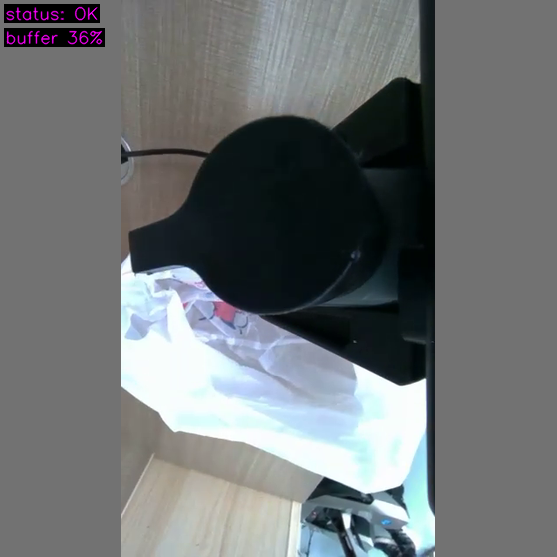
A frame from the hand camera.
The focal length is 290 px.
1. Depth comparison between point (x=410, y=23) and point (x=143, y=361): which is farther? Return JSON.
{"result": "point (x=143, y=361)"}
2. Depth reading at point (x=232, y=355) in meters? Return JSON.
{"result_m": 0.360}
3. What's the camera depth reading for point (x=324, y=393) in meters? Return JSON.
{"result_m": 0.351}
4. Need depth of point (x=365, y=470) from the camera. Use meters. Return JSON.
{"result_m": 0.307}
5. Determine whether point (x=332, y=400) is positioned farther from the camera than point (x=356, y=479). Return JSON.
{"result": true}
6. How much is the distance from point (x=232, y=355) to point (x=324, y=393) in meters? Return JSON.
{"result_m": 0.126}
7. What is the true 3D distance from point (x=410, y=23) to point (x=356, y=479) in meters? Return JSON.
{"result_m": 0.407}
